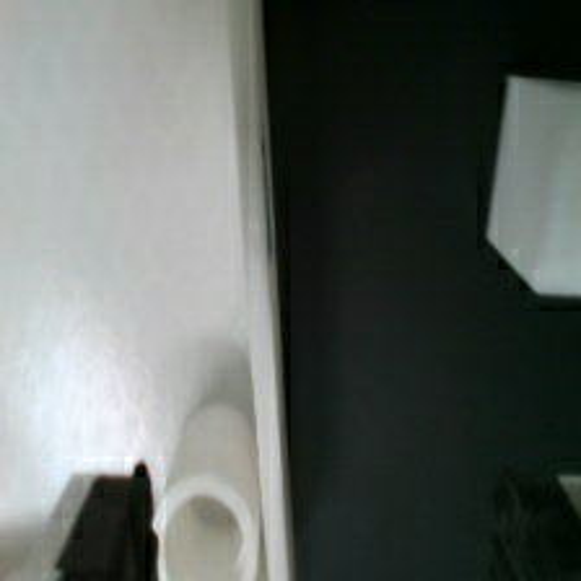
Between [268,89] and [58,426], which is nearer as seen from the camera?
[268,89]

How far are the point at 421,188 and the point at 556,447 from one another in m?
0.084

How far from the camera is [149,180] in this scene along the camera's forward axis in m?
0.139

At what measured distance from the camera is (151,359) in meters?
0.152

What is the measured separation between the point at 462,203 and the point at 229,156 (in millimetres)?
81

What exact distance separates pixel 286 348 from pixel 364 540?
2.30 inches

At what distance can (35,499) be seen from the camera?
6.39 inches

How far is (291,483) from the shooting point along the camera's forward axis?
16.4 centimetres

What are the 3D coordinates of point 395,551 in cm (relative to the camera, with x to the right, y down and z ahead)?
(4.2, 6.2, 17.1)

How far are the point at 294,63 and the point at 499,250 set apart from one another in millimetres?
74

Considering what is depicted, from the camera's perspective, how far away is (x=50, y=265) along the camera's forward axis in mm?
144

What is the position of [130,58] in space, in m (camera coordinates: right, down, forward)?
(-0.052, -0.041, 0.131)

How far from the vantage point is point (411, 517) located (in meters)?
0.167

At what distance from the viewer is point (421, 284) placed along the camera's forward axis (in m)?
0.148

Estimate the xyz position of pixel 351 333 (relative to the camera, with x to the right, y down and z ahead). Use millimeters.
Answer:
(21, 10, 151)

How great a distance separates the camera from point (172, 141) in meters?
0.136

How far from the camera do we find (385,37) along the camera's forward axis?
131 mm

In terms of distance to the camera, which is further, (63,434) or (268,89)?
(63,434)

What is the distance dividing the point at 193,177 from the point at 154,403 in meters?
0.052

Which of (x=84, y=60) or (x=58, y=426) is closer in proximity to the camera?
(x=84, y=60)
